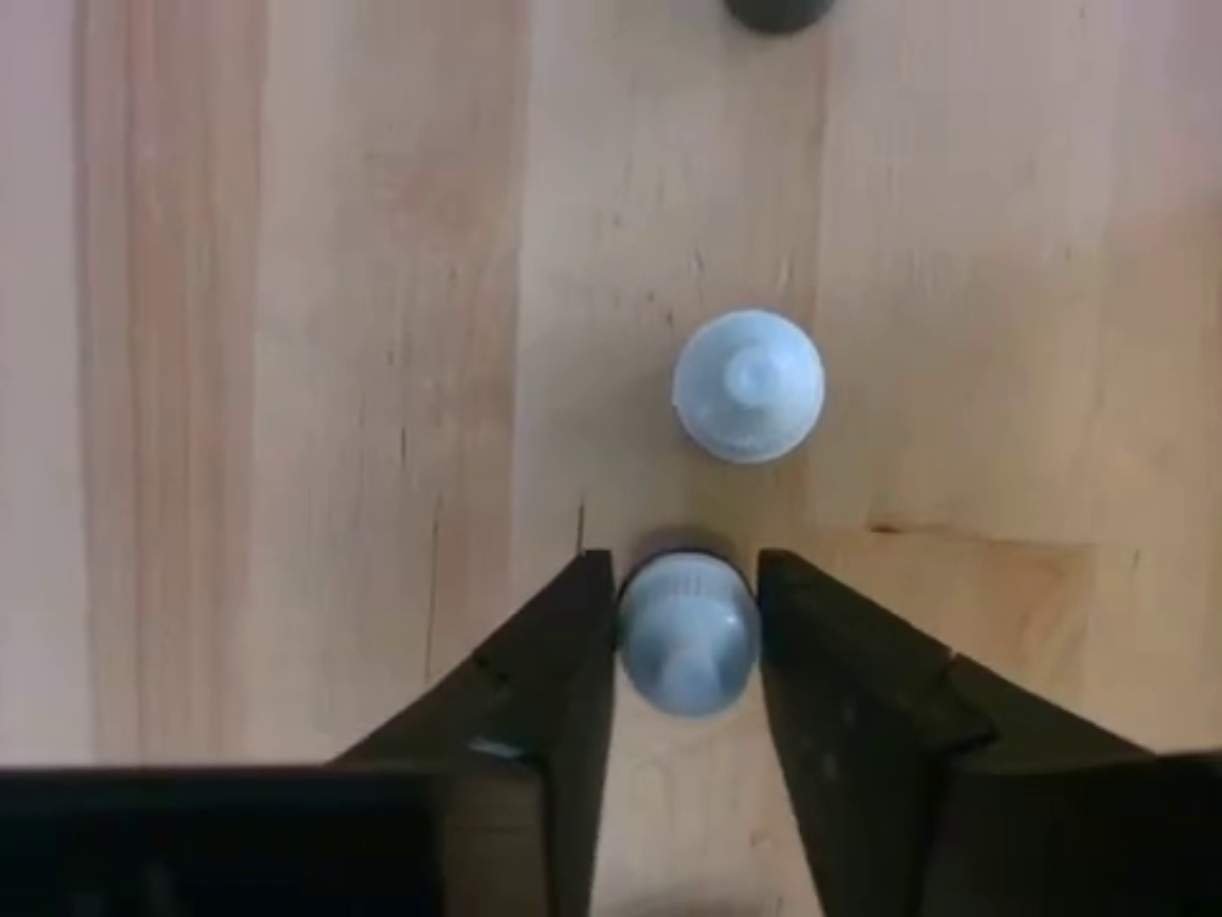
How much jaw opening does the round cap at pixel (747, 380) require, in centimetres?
1.7 centimetres
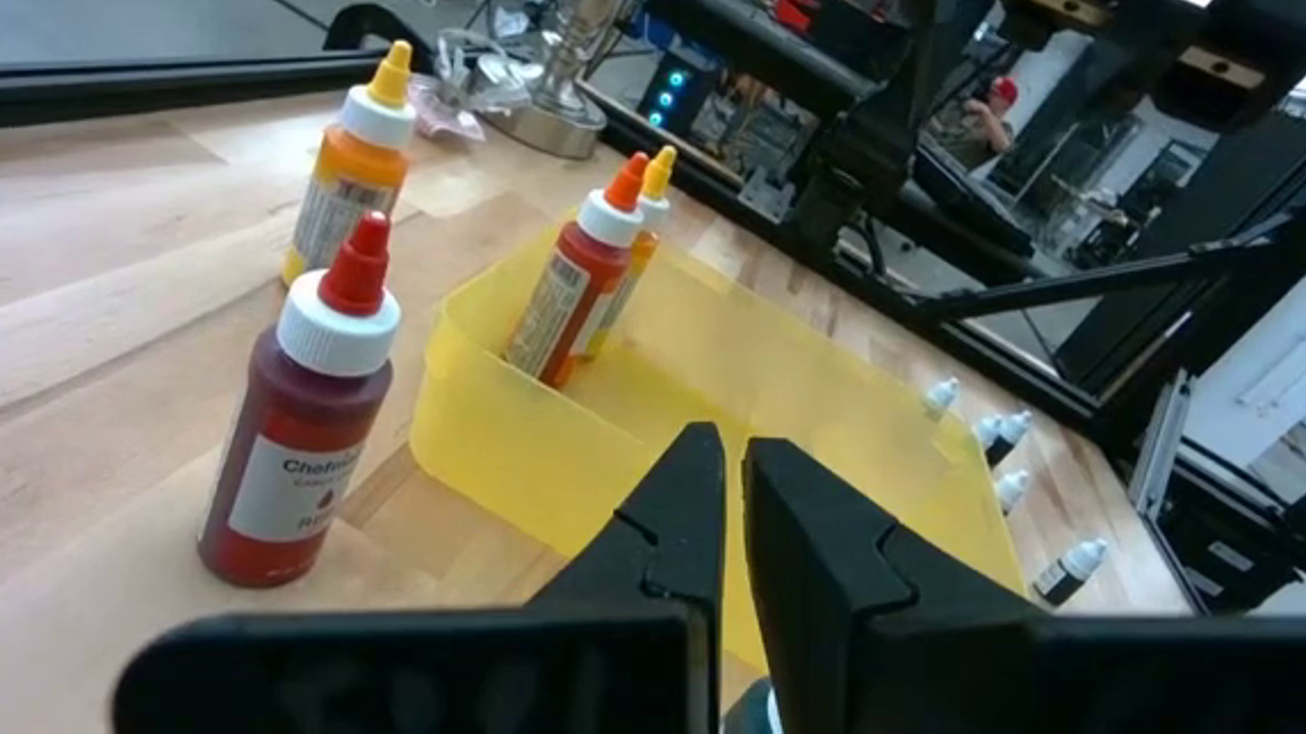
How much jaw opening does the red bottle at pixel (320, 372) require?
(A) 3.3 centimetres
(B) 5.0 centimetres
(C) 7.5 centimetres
A
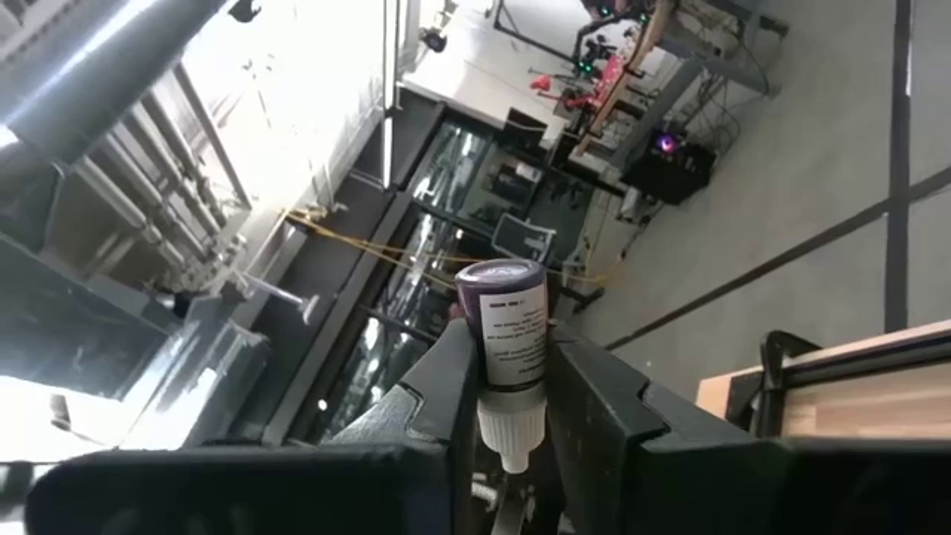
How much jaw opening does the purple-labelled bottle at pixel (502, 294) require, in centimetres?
1.6 centimetres
